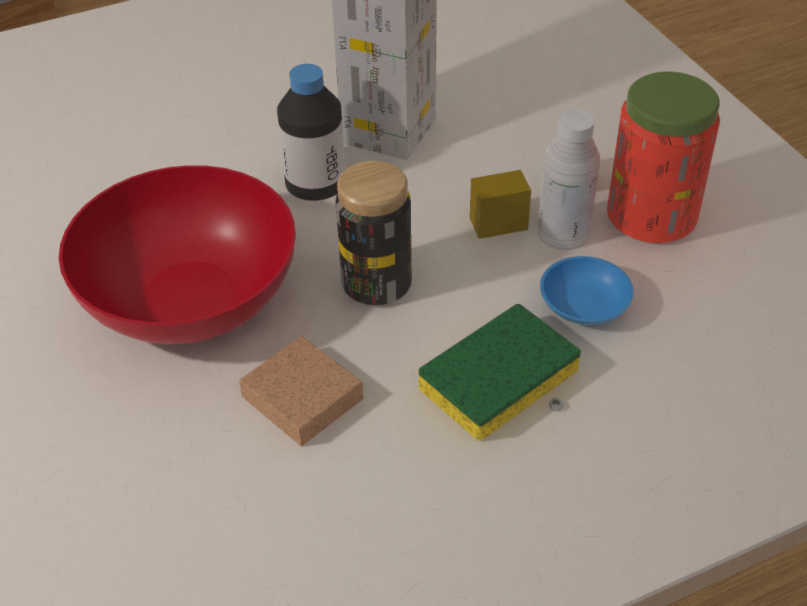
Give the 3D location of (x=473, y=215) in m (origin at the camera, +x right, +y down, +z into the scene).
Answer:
(0.065, -0.081, 1.068)

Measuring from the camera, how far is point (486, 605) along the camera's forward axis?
80.3cm

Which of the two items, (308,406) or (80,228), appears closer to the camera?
(308,406)

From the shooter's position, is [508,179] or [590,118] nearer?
[590,118]

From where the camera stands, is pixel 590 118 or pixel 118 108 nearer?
pixel 590 118

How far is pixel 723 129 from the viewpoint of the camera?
46.29 inches

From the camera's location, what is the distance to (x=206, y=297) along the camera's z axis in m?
1.01

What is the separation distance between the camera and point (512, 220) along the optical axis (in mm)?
1060

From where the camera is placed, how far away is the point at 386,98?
110.3cm

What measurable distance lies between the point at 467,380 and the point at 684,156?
271mm

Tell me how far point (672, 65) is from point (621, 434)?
1.696ft

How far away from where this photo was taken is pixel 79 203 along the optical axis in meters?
1.11

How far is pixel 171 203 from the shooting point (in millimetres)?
1051

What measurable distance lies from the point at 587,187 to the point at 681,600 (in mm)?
953

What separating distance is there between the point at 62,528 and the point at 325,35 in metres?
0.67

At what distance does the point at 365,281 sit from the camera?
98.1 centimetres

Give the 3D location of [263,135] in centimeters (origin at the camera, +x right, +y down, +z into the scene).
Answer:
(-14.2, -17.0, 117.9)
